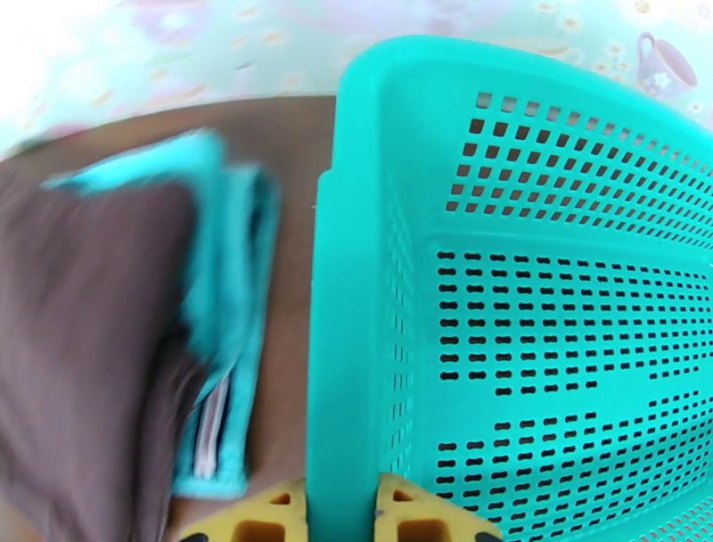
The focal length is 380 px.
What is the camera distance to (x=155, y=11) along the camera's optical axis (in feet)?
0.49

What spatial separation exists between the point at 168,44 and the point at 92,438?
23.3 cm

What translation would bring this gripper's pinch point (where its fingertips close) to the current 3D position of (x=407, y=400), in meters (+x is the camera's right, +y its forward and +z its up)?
(0.021, 0.061, 0.006)

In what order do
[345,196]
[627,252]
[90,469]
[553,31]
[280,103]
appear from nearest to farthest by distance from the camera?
[345,196] < [90,469] < [553,31] < [627,252] < [280,103]

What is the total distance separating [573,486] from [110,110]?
42.9cm

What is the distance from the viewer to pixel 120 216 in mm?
144

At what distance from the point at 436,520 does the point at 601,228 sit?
19.0 centimetres

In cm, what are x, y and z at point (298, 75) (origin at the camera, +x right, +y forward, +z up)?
(-3.5, 22.1, 15.0)

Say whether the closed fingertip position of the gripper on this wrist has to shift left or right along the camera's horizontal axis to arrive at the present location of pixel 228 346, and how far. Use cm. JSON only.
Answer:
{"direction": "left", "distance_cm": 6.0}

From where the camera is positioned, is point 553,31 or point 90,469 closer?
point 90,469

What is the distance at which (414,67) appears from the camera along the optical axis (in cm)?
10.2

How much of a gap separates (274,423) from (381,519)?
13.0 cm

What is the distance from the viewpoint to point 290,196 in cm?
21.9

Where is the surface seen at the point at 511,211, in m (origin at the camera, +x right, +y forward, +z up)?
(0.081, 0.174, 0.042)

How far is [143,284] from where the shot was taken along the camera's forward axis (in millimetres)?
132

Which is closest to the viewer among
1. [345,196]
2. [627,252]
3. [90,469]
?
[345,196]

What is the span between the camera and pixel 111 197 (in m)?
0.15

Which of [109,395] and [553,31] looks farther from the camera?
[553,31]

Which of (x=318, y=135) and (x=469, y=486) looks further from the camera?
(x=318, y=135)

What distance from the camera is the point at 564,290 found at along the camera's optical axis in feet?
0.61

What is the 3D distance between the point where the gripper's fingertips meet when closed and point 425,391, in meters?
0.09

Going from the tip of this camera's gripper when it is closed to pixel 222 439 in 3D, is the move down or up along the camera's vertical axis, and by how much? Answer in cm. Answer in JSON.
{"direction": "down", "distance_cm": 2.2}

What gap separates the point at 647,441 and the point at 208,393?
0.26 m

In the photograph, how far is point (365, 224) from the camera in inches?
3.56

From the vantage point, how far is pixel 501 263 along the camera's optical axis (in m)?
0.19

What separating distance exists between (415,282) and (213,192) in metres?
0.11

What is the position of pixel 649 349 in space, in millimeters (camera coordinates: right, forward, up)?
(192, 177, -34)
